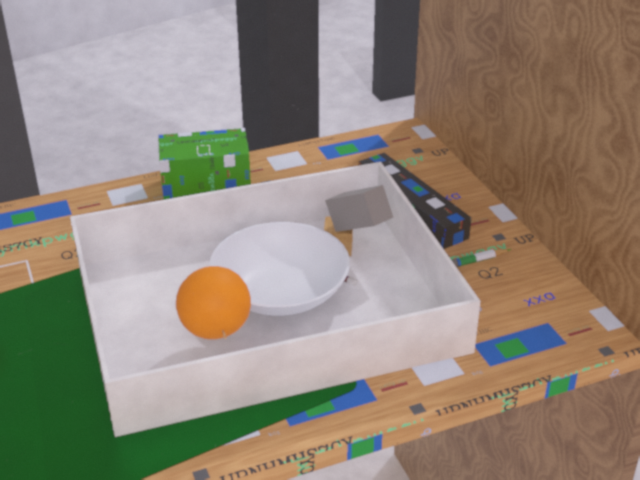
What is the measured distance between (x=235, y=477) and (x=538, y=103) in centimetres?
58.3

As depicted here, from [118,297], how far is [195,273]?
0.549 feet

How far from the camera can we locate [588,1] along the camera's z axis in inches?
42.02

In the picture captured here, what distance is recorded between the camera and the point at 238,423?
3.341ft

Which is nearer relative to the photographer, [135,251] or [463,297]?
[463,297]

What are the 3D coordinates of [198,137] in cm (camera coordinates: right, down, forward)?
(-16.6, -14.0, 135.1)

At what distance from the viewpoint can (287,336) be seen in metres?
1.122

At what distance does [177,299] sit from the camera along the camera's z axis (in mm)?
1056

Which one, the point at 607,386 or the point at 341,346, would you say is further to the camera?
the point at 607,386

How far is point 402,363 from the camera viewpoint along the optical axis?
107.6cm

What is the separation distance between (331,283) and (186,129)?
200.5cm

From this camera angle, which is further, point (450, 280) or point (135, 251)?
point (135, 251)

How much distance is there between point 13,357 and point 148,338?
0.490 feet

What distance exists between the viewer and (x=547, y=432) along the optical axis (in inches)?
54.13

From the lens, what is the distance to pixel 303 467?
99.3cm

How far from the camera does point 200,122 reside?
312.6 centimetres

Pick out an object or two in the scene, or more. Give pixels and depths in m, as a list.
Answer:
- block (359,208): 1.173 m
- bowl (285,265): 1.221 m

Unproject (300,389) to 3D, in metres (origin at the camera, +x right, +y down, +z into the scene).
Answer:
(-0.021, 0.159, 1.050)
